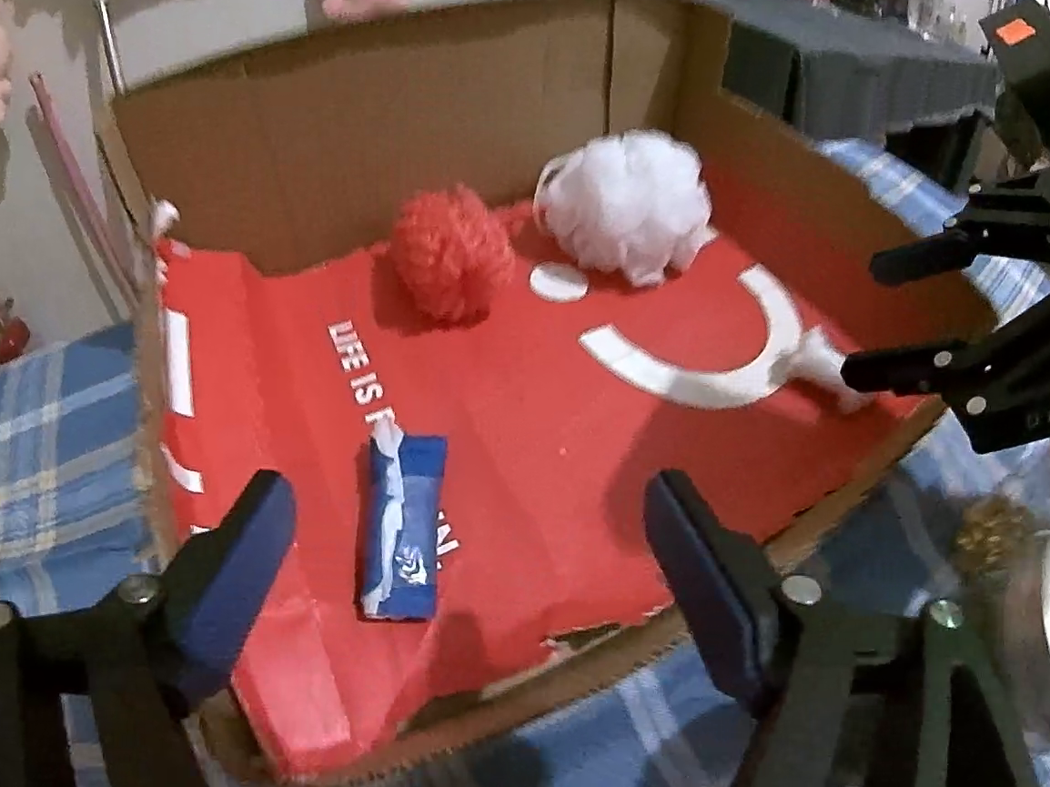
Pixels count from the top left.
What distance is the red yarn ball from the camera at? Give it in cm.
25.1
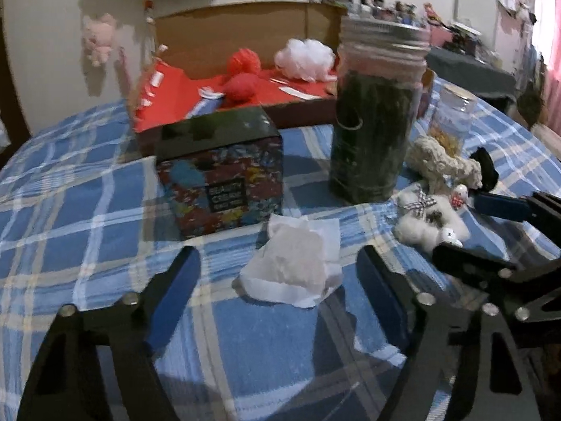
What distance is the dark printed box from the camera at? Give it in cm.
12.5
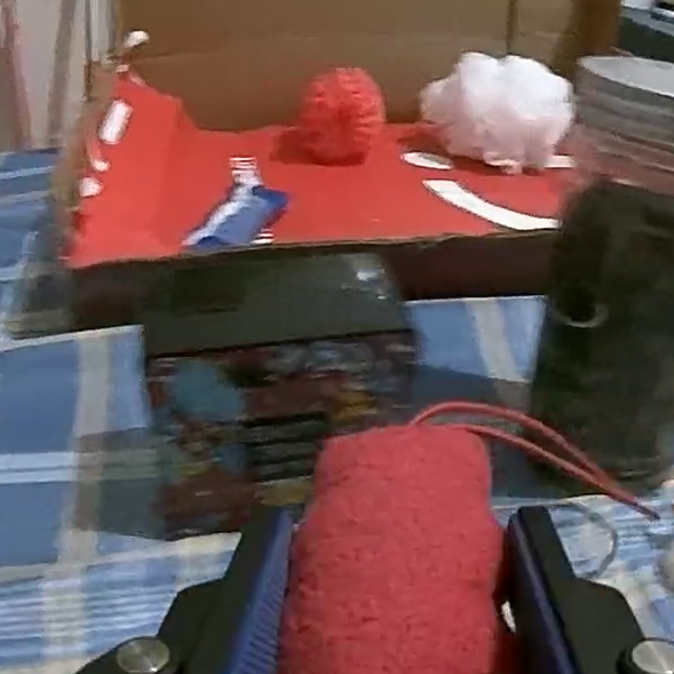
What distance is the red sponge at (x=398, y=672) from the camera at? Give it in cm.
9.2
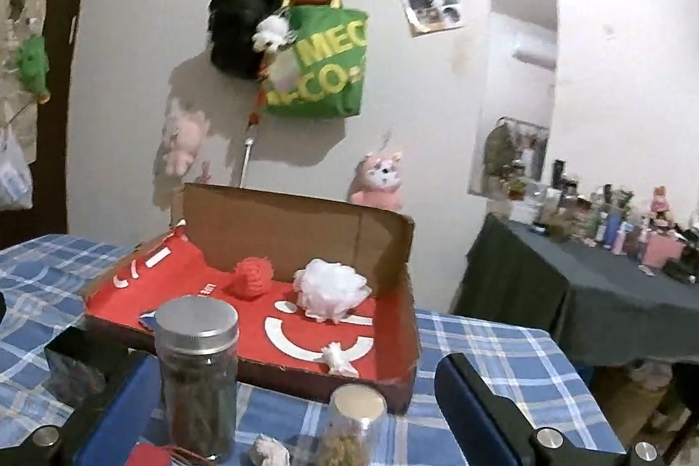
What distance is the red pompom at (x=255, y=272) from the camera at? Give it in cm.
51.6
